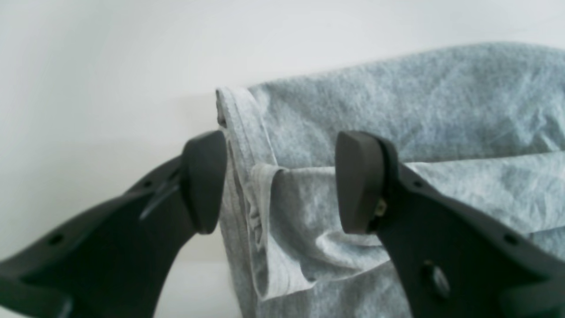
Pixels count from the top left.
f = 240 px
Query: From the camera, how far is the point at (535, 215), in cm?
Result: Estimated at 14.7 cm.
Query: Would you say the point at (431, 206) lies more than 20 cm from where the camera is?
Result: no
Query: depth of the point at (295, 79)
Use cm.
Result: That's 15.4 cm.
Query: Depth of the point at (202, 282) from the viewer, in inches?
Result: The depth is 7.3 in.
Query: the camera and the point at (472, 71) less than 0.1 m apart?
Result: no
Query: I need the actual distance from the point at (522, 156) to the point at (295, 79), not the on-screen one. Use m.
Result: My estimate is 0.152 m.
